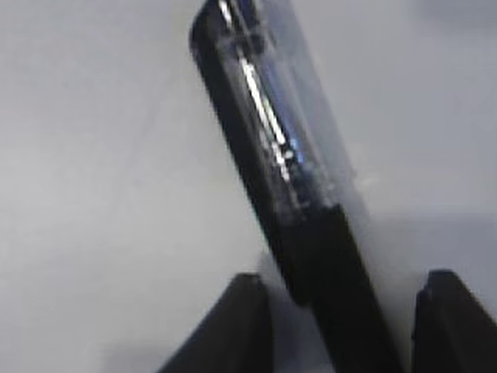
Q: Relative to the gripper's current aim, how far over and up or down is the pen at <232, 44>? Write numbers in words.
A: left two centimetres and up four centimetres
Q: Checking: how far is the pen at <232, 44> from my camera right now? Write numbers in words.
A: twelve centimetres
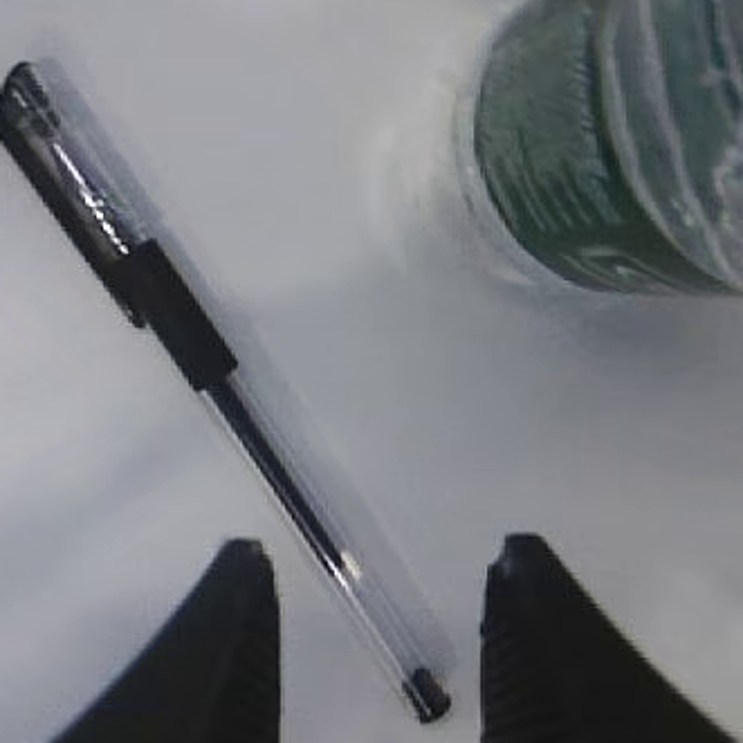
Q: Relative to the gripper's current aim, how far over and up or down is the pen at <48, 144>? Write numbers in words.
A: left six centimetres and up two centimetres
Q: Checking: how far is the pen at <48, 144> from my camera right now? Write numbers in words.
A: twenty-one centimetres
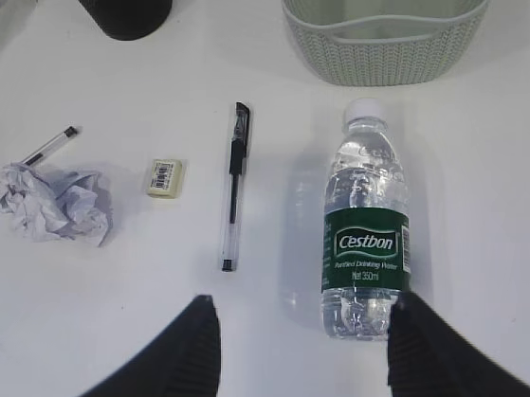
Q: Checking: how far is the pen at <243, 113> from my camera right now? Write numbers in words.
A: forty-one centimetres
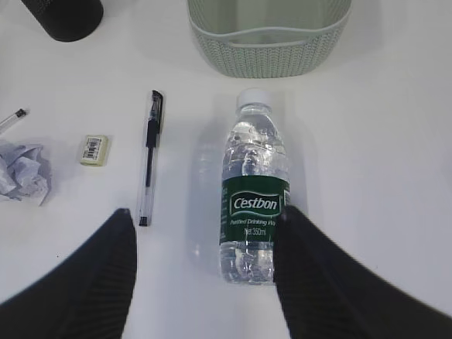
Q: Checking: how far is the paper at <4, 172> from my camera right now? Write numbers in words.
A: thirty-six centimetres
